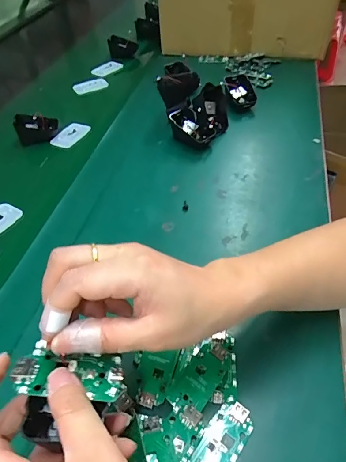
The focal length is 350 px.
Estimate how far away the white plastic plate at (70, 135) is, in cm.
60.1
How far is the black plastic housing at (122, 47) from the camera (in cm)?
82.5
